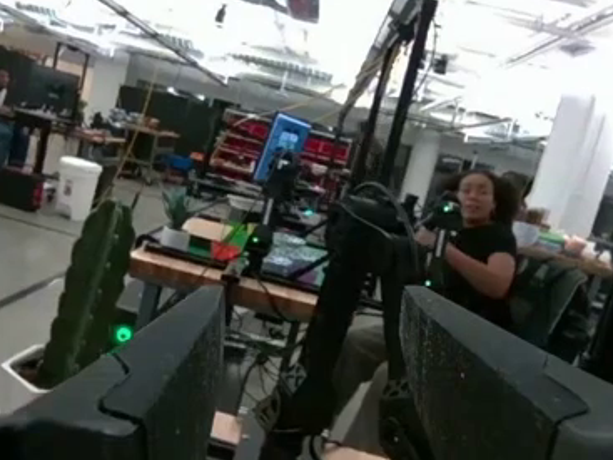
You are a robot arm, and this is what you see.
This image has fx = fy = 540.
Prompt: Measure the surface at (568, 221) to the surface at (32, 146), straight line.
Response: 530 cm

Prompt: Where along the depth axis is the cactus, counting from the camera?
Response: 62 cm

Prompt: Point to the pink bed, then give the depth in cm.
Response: Not visible

